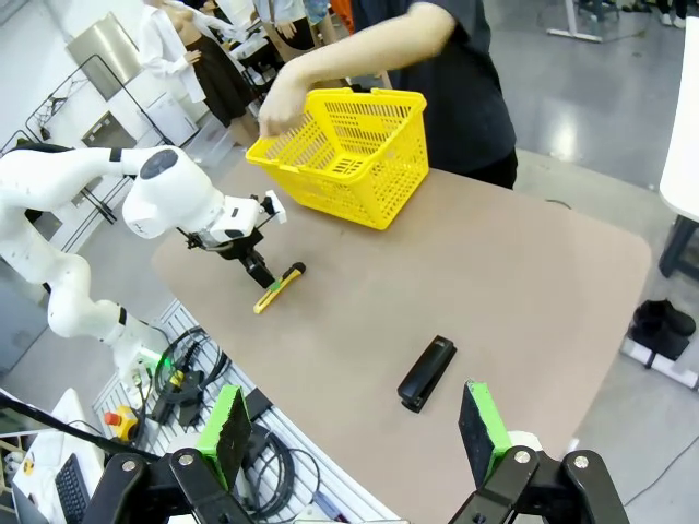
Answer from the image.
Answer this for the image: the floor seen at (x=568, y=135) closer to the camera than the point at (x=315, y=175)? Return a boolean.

false

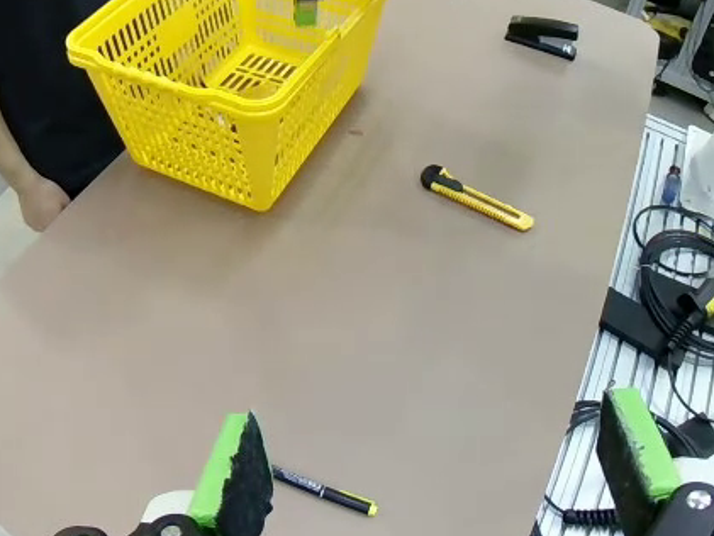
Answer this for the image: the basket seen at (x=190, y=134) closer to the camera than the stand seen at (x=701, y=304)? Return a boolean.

true

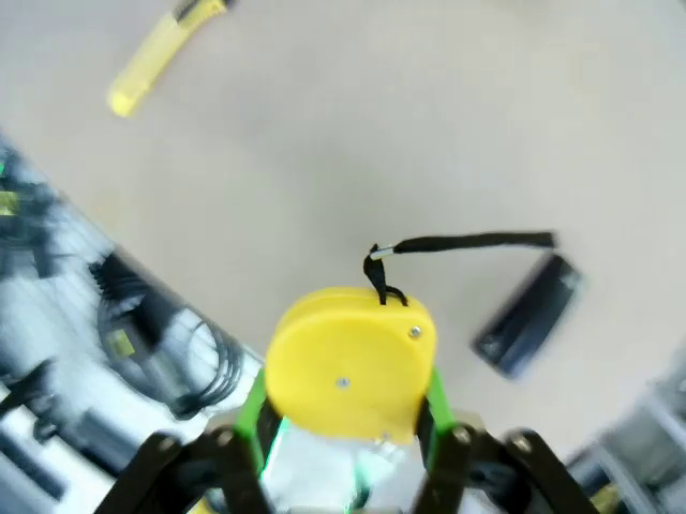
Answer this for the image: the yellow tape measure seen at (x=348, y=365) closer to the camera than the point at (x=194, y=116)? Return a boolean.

true

